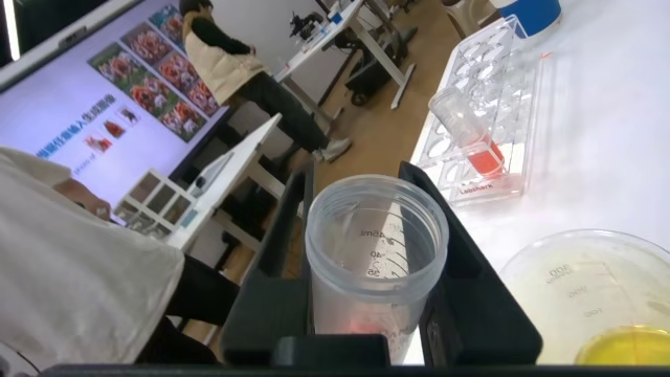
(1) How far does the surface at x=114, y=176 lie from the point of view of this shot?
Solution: 241 centimetres
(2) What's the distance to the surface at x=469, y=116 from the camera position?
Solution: 31 centimetres
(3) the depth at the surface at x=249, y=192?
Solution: 325 centimetres
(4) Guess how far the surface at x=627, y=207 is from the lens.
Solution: 25 centimetres
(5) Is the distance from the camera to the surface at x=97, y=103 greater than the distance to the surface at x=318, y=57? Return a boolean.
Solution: false
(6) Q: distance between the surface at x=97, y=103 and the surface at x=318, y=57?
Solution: 290 centimetres
